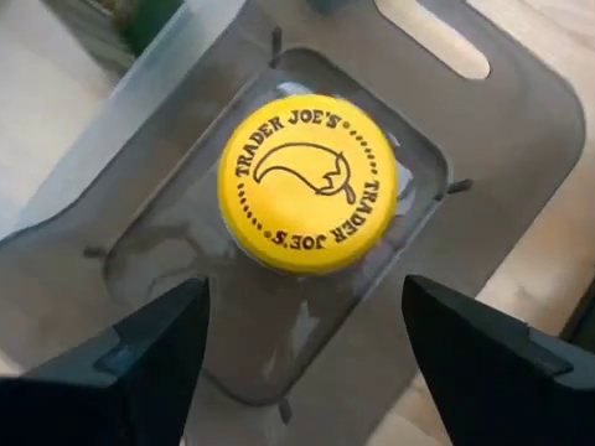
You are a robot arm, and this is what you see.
How far is the yellow-lidded jar from where the picture was taken?

10.9 cm

Measure the straight-line distance from the yellow-lidded jar at (x=306, y=183) to the grey tray at (x=500, y=112).

18.1 cm

Is the width of the yellow-lidded jar above 10 cm? (Y/N)

N

What distance separates the grey tray from the camera?

23.2 cm

